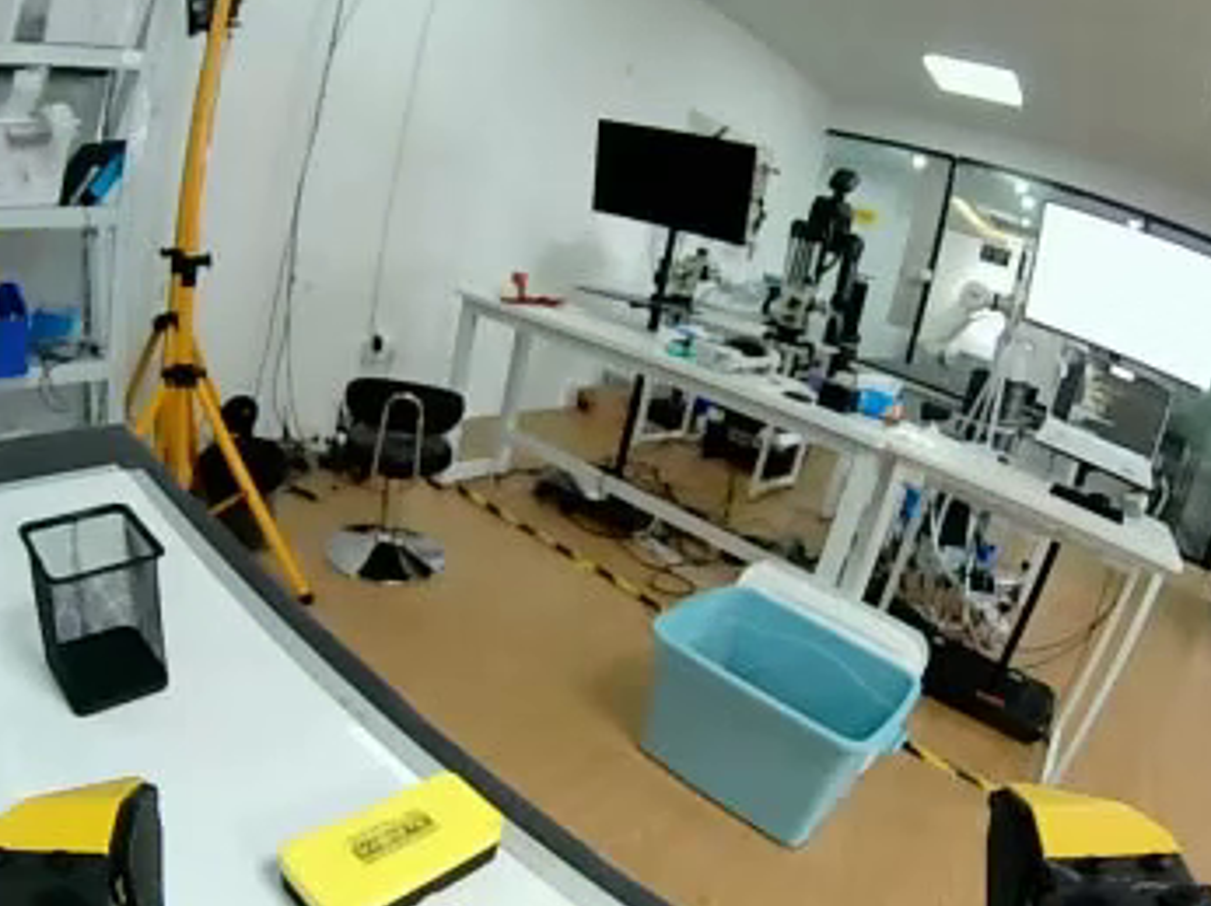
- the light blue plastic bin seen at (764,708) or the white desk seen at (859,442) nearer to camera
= light blue plastic bin
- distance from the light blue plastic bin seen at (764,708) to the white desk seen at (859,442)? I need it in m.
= 0.72
